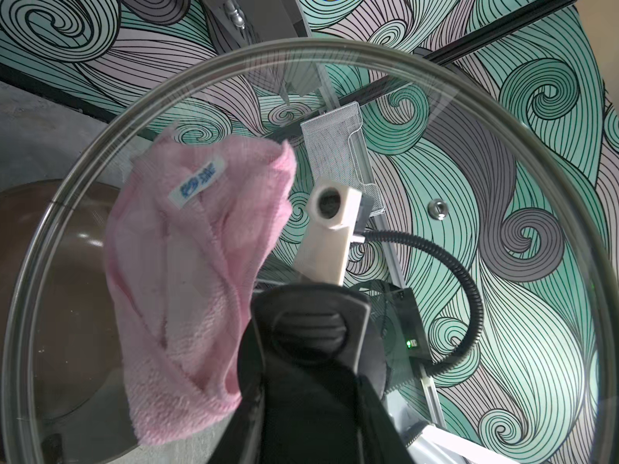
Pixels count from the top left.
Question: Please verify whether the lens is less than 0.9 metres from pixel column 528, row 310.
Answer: yes

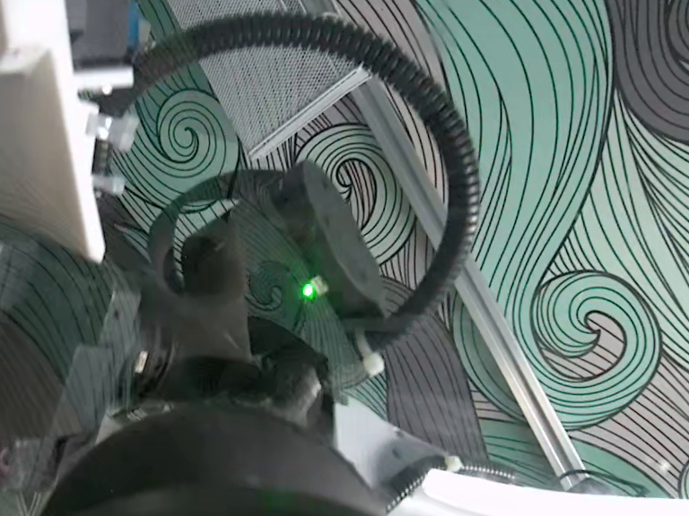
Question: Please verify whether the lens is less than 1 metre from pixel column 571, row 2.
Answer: yes

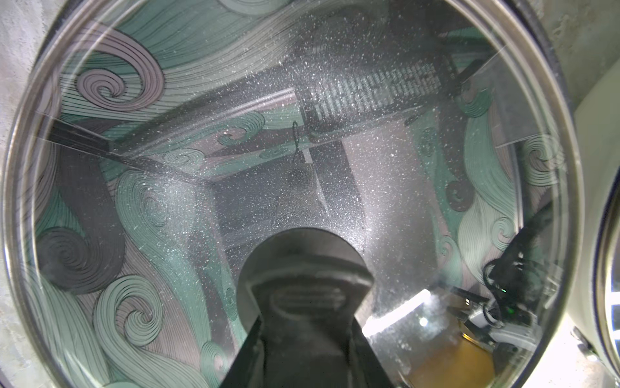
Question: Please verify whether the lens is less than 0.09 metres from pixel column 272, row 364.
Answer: yes

